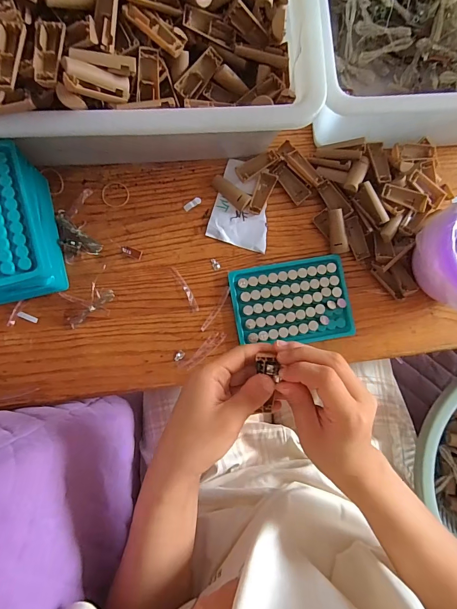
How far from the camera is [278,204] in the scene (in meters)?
0.398

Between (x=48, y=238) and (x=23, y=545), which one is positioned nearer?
(x=23, y=545)

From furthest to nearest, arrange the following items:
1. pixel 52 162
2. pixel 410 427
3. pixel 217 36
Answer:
1. pixel 410 427
2. pixel 52 162
3. pixel 217 36

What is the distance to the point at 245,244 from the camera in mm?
394

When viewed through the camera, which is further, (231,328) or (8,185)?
(231,328)

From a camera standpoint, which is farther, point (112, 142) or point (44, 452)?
point (112, 142)

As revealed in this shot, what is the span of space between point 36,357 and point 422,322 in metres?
0.440

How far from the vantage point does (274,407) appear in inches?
11.01

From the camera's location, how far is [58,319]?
1.236 feet

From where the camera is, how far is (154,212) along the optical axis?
392mm

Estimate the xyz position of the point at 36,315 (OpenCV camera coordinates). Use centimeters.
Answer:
(-21.3, 1.2, 37.5)

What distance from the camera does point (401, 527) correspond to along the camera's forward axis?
0.263 m

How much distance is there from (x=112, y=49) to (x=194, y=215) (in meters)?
0.169

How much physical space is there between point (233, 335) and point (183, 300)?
0.229 ft

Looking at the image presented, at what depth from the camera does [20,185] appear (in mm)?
306

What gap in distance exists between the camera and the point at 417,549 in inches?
10.33

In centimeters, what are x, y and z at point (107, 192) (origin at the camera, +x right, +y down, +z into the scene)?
(-13.9, -13.0, 39.1)

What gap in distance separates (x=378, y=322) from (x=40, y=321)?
1.258 ft

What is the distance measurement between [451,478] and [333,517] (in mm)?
224

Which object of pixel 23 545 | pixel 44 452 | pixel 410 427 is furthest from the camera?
pixel 410 427

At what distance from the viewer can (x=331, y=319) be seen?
1.281 ft

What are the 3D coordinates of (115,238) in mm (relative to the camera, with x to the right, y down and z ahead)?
(-129, -75, 386)

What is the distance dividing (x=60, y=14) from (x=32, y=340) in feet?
0.978
